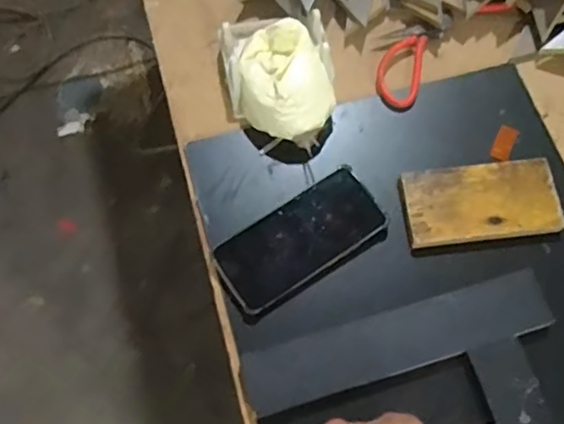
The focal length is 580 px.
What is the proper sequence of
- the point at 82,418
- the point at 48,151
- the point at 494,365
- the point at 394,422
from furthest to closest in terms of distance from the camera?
1. the point at 48,151
2. the point at 82,418
3. the point at 494,365
4. the point at 394,422

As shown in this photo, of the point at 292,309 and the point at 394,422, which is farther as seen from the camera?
the point at 292,309

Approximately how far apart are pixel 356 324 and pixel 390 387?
62 mm

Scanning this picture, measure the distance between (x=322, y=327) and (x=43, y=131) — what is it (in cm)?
117.3

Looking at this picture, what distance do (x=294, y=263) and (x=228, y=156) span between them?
0.14 m

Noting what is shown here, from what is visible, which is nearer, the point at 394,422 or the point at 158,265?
the point at 394,422

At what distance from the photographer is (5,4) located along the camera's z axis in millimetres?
1402

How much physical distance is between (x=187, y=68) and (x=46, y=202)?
0.94 m

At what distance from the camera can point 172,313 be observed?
4.542 ft

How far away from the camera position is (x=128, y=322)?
1383mm

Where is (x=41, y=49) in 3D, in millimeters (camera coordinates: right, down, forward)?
(-617, -418, 1531)

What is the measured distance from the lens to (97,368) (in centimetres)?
135.8

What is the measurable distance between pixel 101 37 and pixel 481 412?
1.47 m

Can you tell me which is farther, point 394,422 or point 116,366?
point 116,366

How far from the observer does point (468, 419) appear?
0.50 metres

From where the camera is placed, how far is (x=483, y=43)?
655 millimetres

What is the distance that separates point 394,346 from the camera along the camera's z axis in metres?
0.53

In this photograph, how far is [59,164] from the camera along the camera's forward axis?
1461 millimetres

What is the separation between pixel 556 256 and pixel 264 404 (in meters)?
0.31

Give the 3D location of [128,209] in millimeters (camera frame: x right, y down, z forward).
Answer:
(-369, -6, 1424)

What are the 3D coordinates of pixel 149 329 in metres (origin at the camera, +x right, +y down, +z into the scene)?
(-0.310, 0.276, 1.379)

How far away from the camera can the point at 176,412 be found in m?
1.33

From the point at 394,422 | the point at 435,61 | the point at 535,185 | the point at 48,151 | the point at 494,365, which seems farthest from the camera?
the point at 48,151
